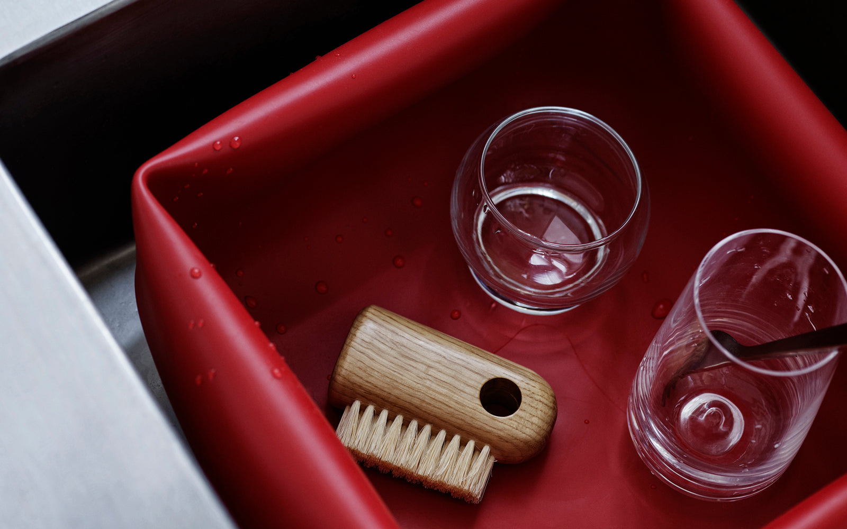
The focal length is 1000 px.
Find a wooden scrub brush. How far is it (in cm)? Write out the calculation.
Pixel: (434, 406)
Opposite edges: (334, 368), (543, 444)
Apparent size = √((543 - 334)² + (444 - 368)²) = 222 px
Actual size ≈ 9.8 cm
Distance from the camera = focal length · actual size / apparent size = 1000 · 9.8 / 222 = 44.1 cm
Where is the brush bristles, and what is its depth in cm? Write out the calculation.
Pixel: (415, 453)
Opposite edges: (339, 422), (486, 480)
Apparent size = √((486 - 339)² + (480 - 422)²) = 158 px
Actual size ≈ 6.9 cm
Distance from the camera = focal length · actual size / apparent size = 1000 · 6.9 / 158 = 43.7 cm
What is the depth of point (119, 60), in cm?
44.8
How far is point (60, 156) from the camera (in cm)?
46.5
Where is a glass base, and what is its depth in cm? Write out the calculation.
Pixel: (690, 474)
Opposite edges: (632, 440), (754, 494)
Apparent size = √((754 - 632)² + (494 - 440)²) = 133 px
Actual size ≈ 6.0 cm
Distance from the camera = focal length · actual size / apparent size = 1000 · 6.0 / 133 = 45.1 cm
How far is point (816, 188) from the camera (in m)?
0.434
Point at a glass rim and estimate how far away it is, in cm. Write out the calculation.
Pixel: (533, 237)
Opposite edges: (489, 139), (631, 218)
Apparent size = √((631 - 489)² + (218 - 139)²) = 162 px
Actual size ≈ 7.5 cm
Distance from the camera = focal length · actual size / apparent size = 1000 · 7.5 / 162 = 46.3 cm
